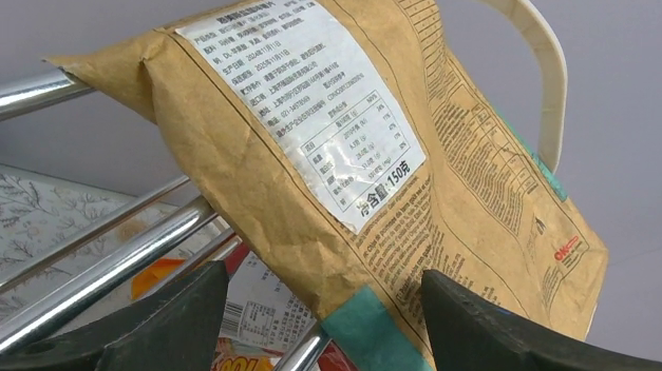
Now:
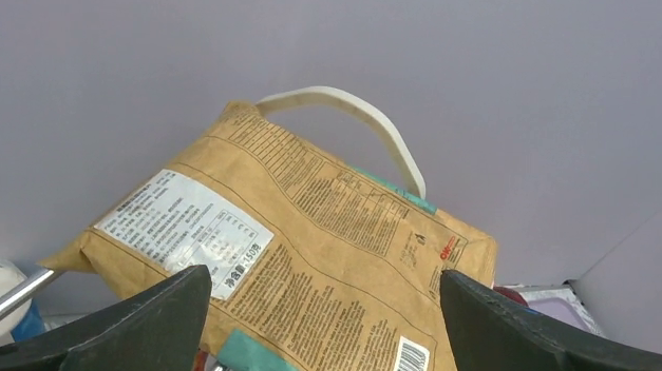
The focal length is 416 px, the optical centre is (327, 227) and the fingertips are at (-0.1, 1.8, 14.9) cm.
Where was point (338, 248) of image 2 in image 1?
[471, 205]
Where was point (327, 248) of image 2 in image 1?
[460, 200]
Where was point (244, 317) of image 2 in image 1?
[378, 271]
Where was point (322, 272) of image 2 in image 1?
[453, 232]
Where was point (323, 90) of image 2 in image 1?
out of view
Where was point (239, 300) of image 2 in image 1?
[372, 241]
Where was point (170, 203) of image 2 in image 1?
[305, 46]
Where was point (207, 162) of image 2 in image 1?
[361, 9]
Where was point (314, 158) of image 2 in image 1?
[451, 73]
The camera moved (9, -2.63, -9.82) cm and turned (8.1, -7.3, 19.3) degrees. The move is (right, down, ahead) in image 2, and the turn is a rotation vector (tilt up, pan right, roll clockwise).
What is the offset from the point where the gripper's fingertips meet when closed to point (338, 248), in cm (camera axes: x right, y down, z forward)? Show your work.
Same point in image 1: (471, 205)
Lens distortion: small
With the camera's turn undone = (471, 205) rotated by (-8.1, 7.3, -19.3) degrees = (525, 205)
Shift in x = 525 − 338 = 187 px
Pixels from centre = 525 − 327 = 198 px
Depth = (focal length × move right − pixels from centre × move ahead) ÷ shift = (416 × 9 − 198 × (-9.82)) ÷ 187 = (3744 − (-1944.36)) ÷ 187 = 5688.36 ÷ 187 = 30.4 cm
Right of the camera = (x − centre x) × depth ÷ focal length = (338 − 327) × 30.4 ÷ 416 = 0.8 cm
Down from the camera = (y − centre y) × depth ÷ focal length = (248 − 227) × 30.4 ÷ 416 = 1.5 cm
From the fingertips = (right, down, depth) − fingertips = (0.8, 1.5, 30.4) − (-0.1, 1.8, 14.9) = (0.9, -0.3, 15.5) cm
Is that point where the fingertips would close? no
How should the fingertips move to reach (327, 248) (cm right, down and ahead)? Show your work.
Same point in image 1: (460, 200)
Lens distortion: small
With the camera's turn undone = (460, 200) rotated by (-8.1, 7.3, -19.3) degrees = (512, 205)
Shift in x = 512 − 327 = 185 px
Pixels from centre = 512 − 327 = 185 px
Depth = (focal length × move right − pixels from centre × move ahead) ÷ shift = (416 × 9 − 185 × (-9.82)) ÷ 185 = (3744 − (-1816.7)) ÷ 185 = 5560.7 ÷ 185 = 30.1 cm
Right of the camera = (x − centre x) × depth ÷ focal length = (327 − 327) × 30.1 ÷ 416 = 0.0 cm
Down from the camera = (y − centre y) × depth ÷ focal length = (248 − 227) × 30.1 ÷ 416 = 1.5 cm
From the fingertips = (right, down, depth) − fingertips = (0.0, 1.5, 30.1) − (-0.1, 1.8, 14.9) = (0.1, -0.3, 15.2) cm
Is that point where the fingertips would close? no
